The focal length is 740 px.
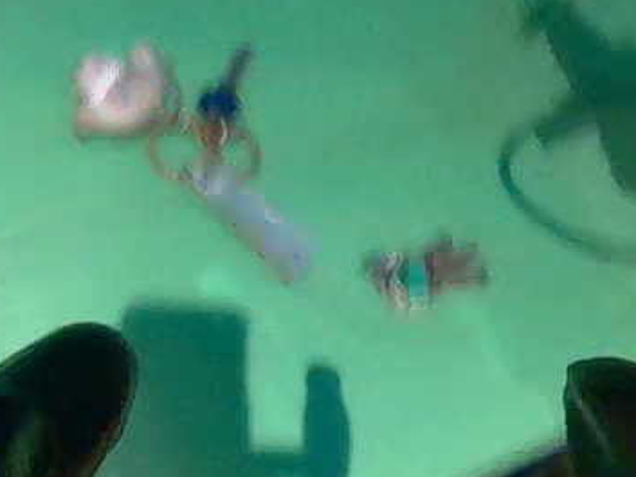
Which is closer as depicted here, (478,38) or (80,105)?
(80,105)

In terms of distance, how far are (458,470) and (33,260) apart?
0.611ft

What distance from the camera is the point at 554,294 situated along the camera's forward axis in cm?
32.4

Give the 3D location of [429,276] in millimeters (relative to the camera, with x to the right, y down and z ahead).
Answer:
(47, 17, 312)

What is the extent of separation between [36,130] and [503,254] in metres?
0.20

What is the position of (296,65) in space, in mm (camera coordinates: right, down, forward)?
(-10, -77, 338)

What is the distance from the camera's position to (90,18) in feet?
1.05

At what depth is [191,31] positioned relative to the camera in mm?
331

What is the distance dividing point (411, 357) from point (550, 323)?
0.221 ft

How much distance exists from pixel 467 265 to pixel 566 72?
124 mm

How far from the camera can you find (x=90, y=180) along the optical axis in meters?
0.29

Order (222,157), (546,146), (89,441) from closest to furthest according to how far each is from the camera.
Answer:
(89,441) → (222,157) → (546,146)

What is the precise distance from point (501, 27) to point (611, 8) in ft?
0.22

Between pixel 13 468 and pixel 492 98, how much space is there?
32.6 cm

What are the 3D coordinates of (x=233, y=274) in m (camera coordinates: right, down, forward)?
(-0.034, 0.015, 0.290)

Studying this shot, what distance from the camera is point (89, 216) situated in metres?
0.28

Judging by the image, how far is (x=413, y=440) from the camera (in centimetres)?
28.4

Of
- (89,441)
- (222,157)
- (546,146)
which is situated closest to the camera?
(89,441)

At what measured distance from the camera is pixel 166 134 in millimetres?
307

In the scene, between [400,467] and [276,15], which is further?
[276,15]

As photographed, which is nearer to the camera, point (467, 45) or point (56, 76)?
point (56, 76)

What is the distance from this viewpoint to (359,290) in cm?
30.2

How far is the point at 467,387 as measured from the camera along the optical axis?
0.30 metres
